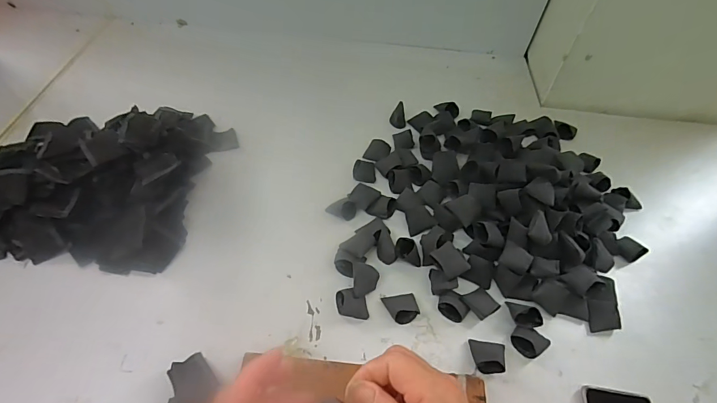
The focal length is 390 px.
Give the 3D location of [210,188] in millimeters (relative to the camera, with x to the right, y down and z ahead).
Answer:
(-230, -21, 601)

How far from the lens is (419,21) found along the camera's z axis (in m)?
0.905

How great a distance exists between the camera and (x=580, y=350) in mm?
478

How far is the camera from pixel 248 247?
543 mm

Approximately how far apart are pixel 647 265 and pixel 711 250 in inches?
5.47

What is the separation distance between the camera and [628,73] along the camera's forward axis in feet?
2.370

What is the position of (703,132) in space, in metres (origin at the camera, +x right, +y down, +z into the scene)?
(0.670, -0.135, 0.748)

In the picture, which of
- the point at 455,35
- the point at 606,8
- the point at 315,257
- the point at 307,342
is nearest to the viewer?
the point at 307,342

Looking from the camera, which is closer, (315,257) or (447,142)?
(315,257)

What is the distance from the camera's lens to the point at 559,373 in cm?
46.0

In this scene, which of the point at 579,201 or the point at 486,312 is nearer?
the point at 486,312

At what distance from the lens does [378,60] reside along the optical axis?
843mm

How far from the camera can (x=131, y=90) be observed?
70.7 centimetres

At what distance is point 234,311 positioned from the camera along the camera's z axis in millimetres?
488

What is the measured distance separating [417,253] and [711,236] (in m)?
0.473

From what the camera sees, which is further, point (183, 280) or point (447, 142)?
point (447, 142)

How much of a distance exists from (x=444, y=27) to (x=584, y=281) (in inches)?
25.72

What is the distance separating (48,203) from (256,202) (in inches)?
10.50

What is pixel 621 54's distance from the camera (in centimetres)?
68.3

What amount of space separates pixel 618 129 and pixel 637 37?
16.3 centimetres

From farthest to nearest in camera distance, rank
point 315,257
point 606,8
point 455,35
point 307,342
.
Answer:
point 455,35 > point 606,8 > point 315,257 > point 307,342

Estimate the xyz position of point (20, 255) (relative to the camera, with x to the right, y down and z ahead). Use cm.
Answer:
(-44.7, 7.2, 51.0)

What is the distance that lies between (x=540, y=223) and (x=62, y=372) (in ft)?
1.966
